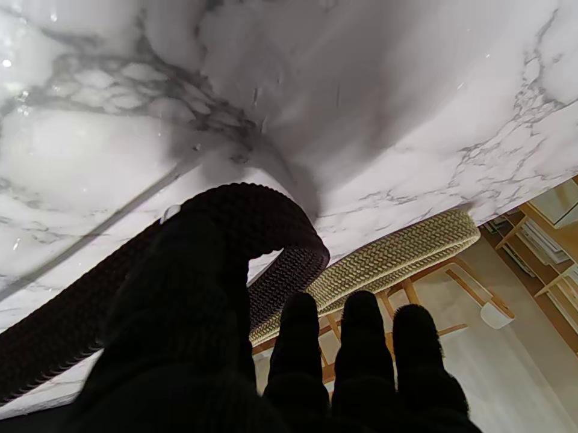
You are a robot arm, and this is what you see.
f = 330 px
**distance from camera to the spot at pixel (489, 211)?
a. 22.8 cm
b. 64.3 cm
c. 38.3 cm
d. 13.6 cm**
c

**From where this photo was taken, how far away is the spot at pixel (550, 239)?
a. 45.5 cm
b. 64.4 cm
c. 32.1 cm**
b

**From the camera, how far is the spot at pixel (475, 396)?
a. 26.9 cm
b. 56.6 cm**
b

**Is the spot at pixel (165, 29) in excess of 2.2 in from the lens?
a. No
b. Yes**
b

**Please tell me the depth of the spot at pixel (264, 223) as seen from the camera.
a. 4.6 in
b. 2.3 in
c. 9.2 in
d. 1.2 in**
a

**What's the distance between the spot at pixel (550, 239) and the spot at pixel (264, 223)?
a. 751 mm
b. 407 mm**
a

